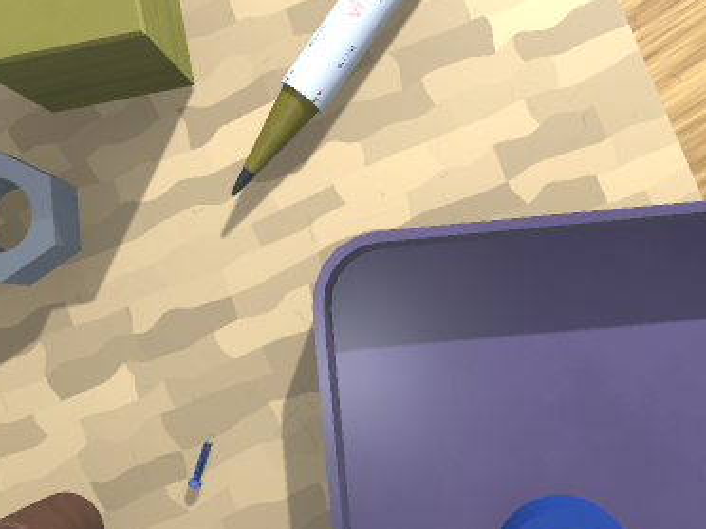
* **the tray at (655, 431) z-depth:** 261 mm
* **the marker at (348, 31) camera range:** 266 mm
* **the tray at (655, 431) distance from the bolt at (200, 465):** 155 mm
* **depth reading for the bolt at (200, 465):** 273 mm
